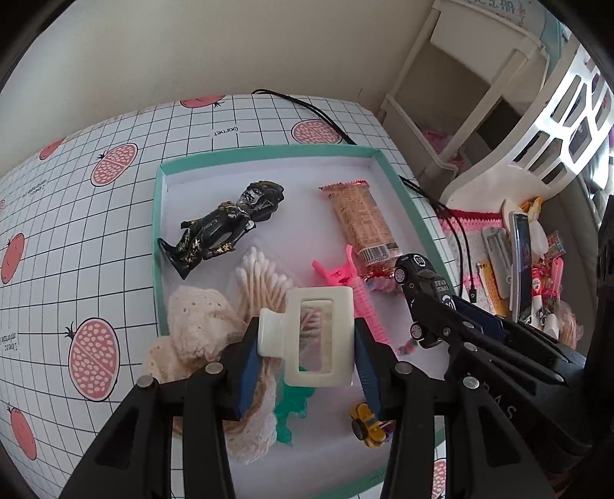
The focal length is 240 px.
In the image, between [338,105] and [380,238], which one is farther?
[338,105]

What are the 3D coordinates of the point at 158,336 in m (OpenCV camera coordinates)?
(-0.105, 0.052, 0.138)

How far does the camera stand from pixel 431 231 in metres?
0.24

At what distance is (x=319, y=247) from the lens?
19.0 cm

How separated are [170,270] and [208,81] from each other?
13.09 inches

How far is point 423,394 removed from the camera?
6.2 cm

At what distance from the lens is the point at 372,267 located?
170 mm

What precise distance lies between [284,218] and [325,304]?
9.6 cm

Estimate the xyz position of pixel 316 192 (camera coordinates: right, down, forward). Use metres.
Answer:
(0.009, -0.064, 0.210)

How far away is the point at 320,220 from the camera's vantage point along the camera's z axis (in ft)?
0.66

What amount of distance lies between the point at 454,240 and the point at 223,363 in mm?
274

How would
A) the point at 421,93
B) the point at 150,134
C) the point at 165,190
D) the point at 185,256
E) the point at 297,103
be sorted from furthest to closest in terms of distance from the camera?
1. the point at 421,93
2. the point at 297,103
3. the point at 150,134
4. the point at 165,190
5. the point at 185,256

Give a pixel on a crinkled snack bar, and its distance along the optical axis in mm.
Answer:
[361,223], 182 mm

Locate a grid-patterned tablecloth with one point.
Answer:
(77,230)

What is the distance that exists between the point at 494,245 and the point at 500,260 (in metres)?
0.03

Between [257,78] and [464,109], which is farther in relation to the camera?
[464,109]

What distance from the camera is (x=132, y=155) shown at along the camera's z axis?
19.0 cm

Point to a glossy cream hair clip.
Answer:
(311, 338)

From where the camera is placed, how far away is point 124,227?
161 millimetres

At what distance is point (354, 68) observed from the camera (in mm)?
310

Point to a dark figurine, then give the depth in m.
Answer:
(223,227), 0.151 m

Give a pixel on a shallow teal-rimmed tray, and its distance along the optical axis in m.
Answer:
(155, 215), 0.145 m
